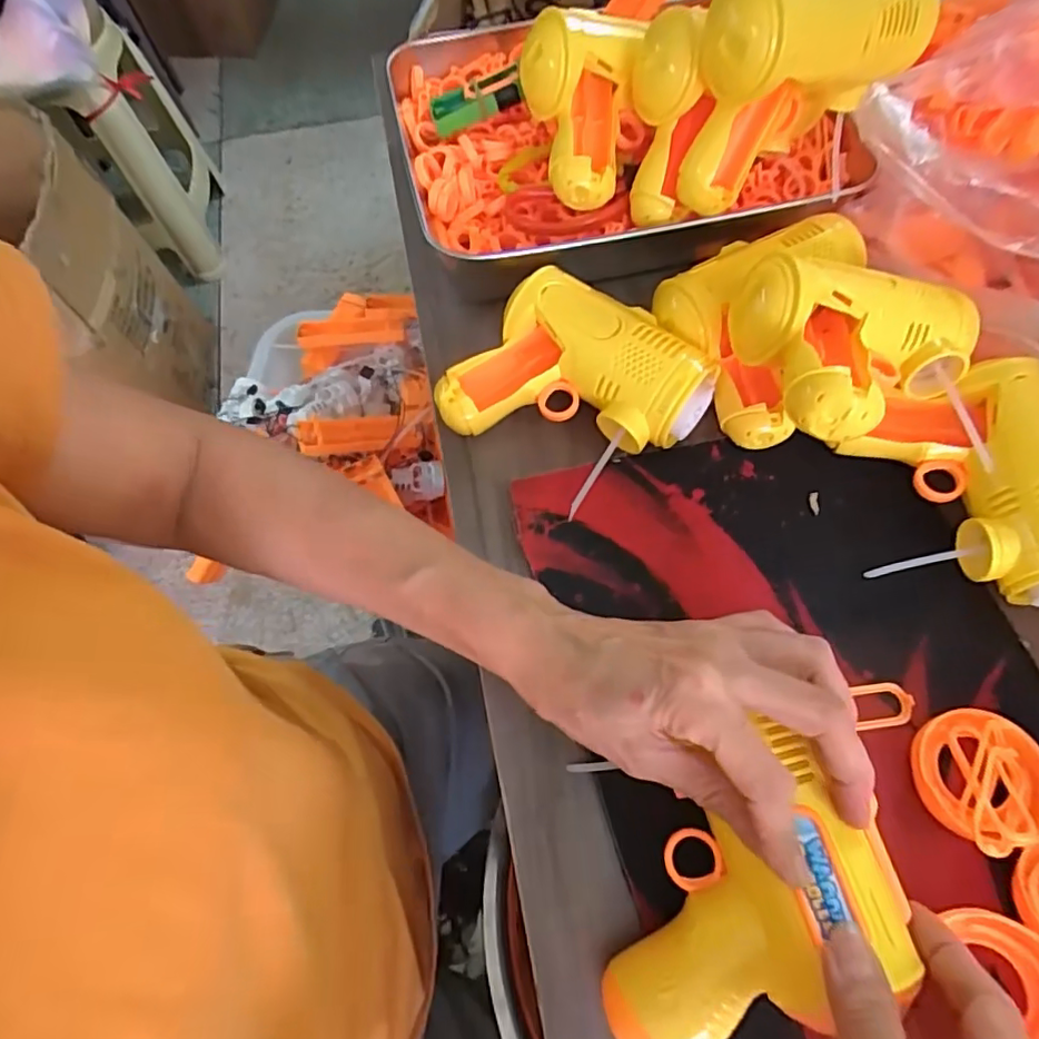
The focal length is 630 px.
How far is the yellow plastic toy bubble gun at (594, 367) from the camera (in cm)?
37.1
